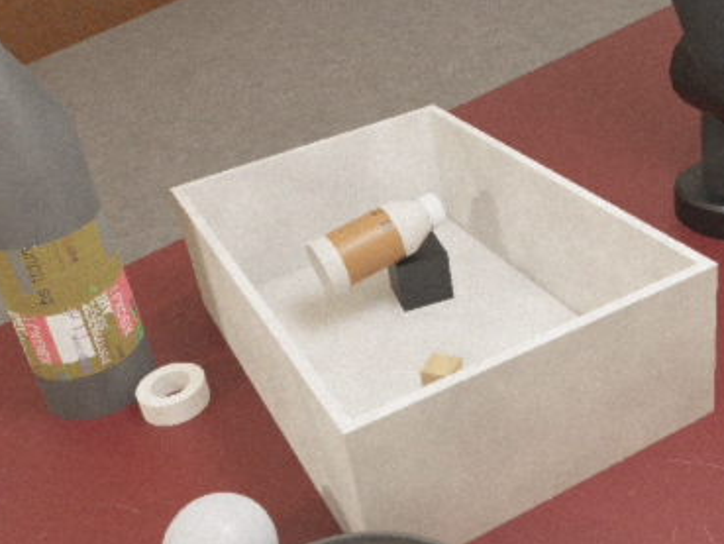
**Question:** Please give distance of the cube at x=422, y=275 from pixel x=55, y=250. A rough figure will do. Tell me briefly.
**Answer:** Straight-line distance, the cube at x=422, y=275 to pixel x=55, y=250: 29 cm.

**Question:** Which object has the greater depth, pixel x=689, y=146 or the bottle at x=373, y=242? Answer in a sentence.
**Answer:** For pixel x=689, y=146 versus the bottle at x=373, y=242, the deeper object is pixel x=689, y=146.

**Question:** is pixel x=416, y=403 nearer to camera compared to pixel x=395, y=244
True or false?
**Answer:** true

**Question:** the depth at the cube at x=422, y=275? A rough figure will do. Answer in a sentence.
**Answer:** The photo places the cube at x=422, y=275 at a depth of 77 cm.

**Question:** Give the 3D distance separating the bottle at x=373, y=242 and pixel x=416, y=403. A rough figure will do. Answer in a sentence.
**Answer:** The estimated distance from pixel x=416, y=403 to the bottle at x=373, y=242 is 25 cm.

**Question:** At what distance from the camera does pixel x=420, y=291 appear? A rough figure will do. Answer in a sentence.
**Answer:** The range from the camera to pixel x=420, y=291 is 77 cm.

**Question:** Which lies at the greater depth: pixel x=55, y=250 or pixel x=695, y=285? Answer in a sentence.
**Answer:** Checking pixel x=55, y=250 against pixel x=695, y=285, the farther from the camera turns out to be pixel x=55, y=250.

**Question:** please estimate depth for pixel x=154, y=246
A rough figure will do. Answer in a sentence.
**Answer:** Pixel x=154, y=246 is at a depth of 237 cm.

